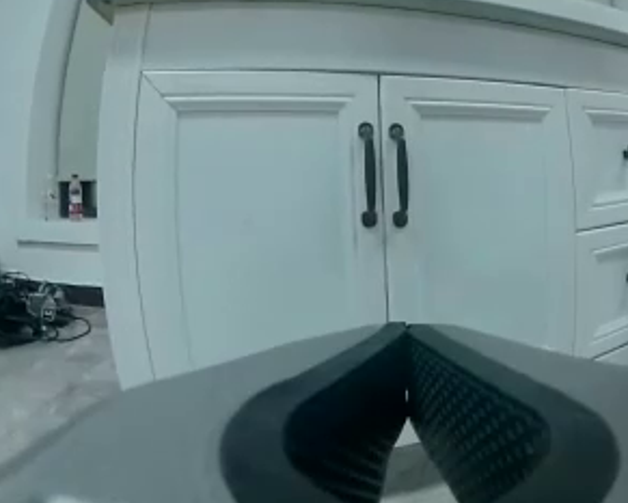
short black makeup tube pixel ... Not in frame
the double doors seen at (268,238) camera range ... 37.5 centimeters
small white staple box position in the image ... No small white staple box in this image
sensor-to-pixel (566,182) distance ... 36.4 centimeters
